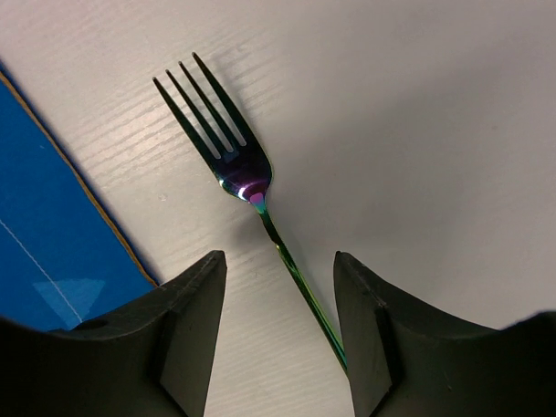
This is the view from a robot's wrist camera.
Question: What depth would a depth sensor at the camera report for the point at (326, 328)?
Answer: Around 17.6 cm.

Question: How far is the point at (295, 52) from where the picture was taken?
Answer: Around 13.6 cm.

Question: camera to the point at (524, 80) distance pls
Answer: Around 13.7 cm.

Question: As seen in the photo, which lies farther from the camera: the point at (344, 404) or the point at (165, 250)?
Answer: The point at (344, 404).

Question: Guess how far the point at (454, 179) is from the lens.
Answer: Around 15.0 cm.

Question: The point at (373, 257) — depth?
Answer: Around 16.3 cm.

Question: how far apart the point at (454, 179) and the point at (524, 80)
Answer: Around 4.4 cm.

